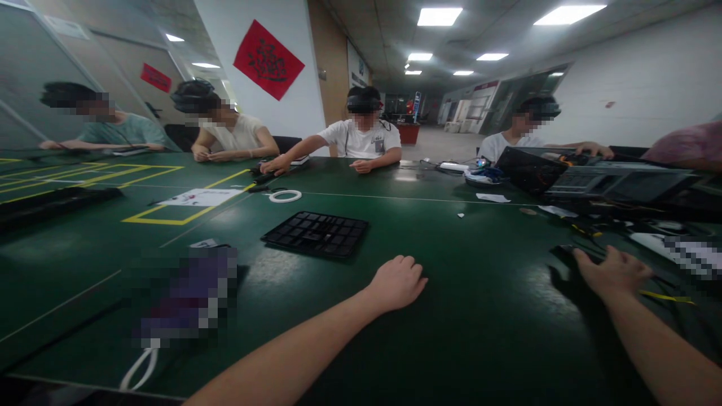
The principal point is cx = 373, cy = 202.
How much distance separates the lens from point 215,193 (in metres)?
0.706

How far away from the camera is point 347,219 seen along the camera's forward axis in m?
0.524

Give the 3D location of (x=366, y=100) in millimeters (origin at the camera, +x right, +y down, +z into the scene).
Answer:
(-38, -709, 918)

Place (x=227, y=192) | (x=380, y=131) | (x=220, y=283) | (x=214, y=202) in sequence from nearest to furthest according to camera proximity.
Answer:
(x=220, y=283) < (x=214, y=202) < (x=227, y=192) < (x=380, y=131)

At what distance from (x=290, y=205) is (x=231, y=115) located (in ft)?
3.176

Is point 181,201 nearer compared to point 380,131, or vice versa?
point 181,201

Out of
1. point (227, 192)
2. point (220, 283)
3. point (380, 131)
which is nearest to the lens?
point (220, 283)

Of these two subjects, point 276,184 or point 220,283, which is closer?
point 220,283

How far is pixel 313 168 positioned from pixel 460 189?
0.820 meters

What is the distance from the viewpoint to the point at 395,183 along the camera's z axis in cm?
83.4

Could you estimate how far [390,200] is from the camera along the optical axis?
668 millimetres

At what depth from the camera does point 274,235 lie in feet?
1.474

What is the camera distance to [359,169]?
2.851 ft

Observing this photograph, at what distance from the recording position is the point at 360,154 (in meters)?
1.217

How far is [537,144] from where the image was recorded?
4.348 ft

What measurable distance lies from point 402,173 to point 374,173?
0.157 m

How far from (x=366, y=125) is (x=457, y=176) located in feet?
2.417

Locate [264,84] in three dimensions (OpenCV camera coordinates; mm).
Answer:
(-1572, -2256, 2518)

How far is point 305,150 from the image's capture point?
973mm

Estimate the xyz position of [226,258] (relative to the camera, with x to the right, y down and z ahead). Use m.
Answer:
(-0.298, 0.152, 0.354)

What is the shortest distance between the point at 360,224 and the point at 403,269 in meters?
0.218

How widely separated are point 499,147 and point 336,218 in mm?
1535
